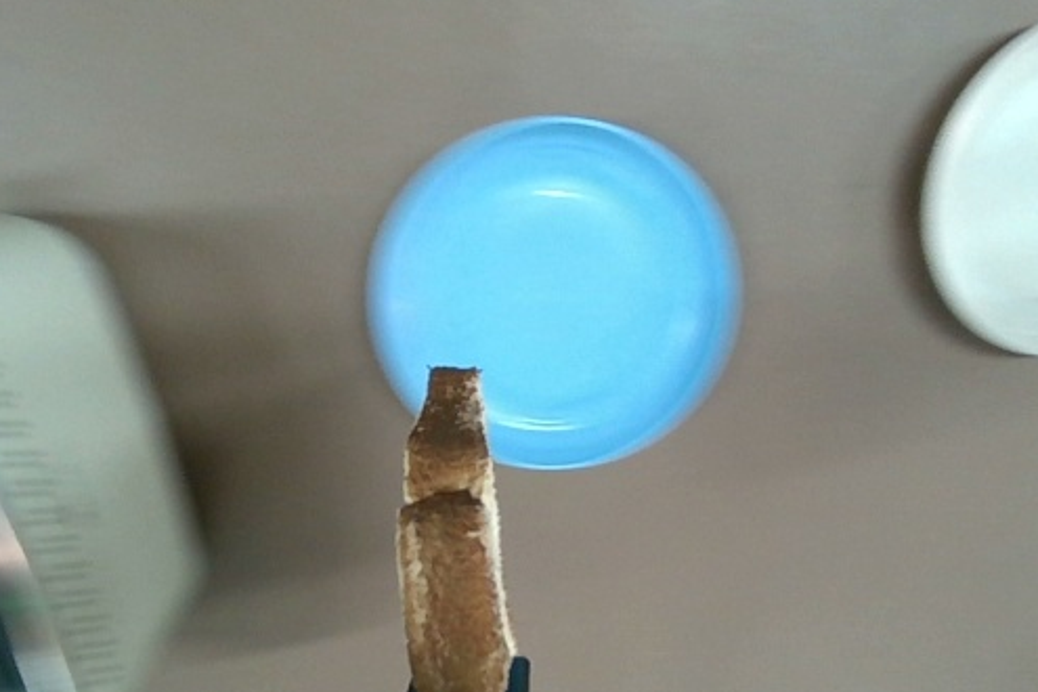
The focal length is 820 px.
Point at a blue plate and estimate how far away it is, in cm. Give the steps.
Pixel: (556, 256)
Edge pixels: (399, 198), (713, 380)
Size in pixels = sqrt((713 - 399)^2 + (380 - 198)^2) = 363 px
Actual size: about 20.9 cm
Depth = focal length * actual size / size in pixels = 820 * 20.9 / 363 = 47.2 cm
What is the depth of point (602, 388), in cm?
48.8
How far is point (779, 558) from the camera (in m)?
0.544
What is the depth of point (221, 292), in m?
0.460
